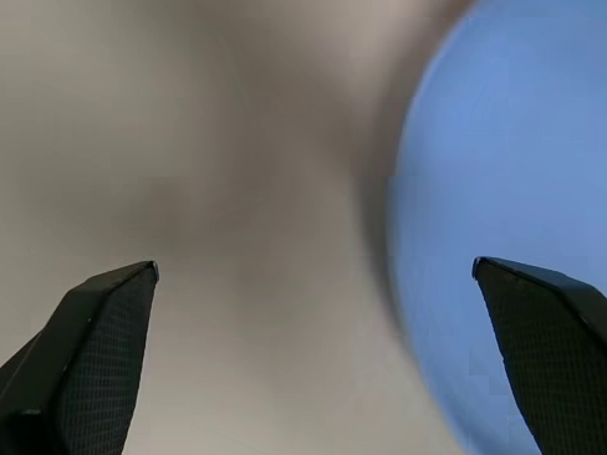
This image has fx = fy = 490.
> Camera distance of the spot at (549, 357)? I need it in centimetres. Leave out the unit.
8.1
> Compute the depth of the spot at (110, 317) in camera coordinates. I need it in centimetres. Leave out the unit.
7.4
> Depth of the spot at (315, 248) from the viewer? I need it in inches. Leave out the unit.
6.0
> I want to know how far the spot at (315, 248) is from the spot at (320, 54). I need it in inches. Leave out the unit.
2.5
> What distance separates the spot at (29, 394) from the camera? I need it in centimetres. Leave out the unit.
5.7
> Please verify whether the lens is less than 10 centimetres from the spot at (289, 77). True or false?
false
